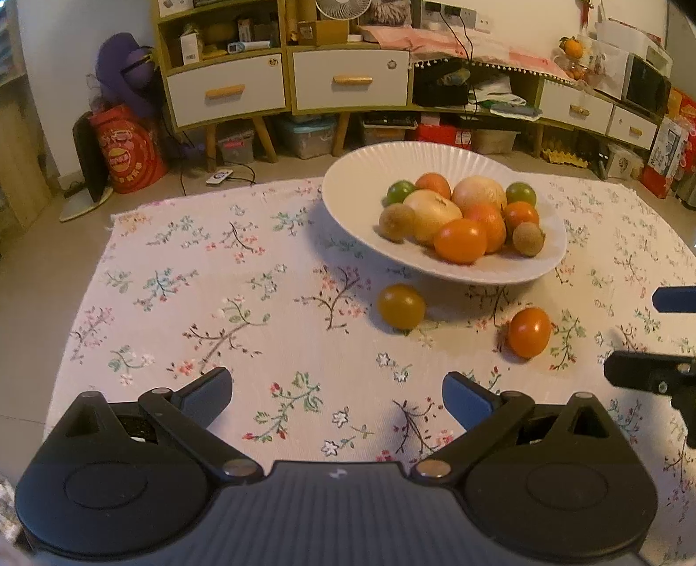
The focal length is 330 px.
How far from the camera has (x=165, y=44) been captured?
0.692m

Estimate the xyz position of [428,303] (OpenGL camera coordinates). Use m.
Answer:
(0.057, -0.014, -0.228)

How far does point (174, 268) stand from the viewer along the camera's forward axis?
247mm

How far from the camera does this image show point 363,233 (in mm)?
219

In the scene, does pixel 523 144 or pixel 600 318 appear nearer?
pixel 600 318

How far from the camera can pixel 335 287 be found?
0.770 ft

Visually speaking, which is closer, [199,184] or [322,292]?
[322,292]

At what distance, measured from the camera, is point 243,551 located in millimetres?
36

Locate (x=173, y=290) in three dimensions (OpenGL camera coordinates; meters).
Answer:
(-0.135, -0.004, -0.230)

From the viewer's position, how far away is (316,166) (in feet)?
3.432

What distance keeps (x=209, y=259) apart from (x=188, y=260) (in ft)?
0.062

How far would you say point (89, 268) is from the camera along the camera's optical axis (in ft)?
2.422

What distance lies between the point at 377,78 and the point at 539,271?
93.6 centimetres

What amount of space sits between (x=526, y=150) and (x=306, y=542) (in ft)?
5.139

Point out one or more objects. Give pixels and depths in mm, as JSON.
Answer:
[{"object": "red bag", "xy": [126, 149], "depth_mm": 894}, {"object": "white plate", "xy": [356, 189], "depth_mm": 279}, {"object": "floral cloth", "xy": [193, 277], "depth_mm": 240}]

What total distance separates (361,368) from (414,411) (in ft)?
0.136

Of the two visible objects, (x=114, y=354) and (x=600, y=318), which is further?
(x=600, y=318)

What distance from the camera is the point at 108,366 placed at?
0.588 feet
